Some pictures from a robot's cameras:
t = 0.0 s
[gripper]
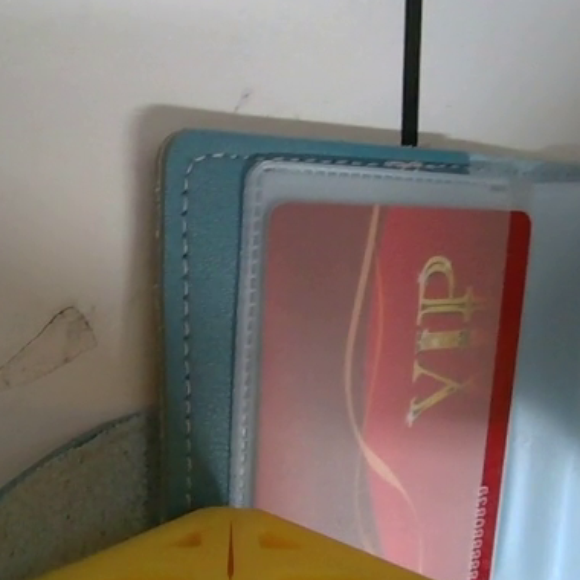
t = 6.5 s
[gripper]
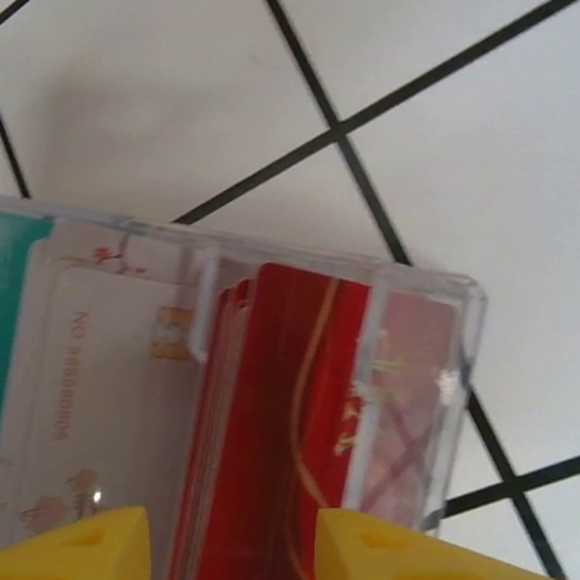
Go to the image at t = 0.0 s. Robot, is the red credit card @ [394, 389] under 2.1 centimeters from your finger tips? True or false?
false
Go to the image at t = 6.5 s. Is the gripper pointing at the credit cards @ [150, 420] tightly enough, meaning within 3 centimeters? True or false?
true
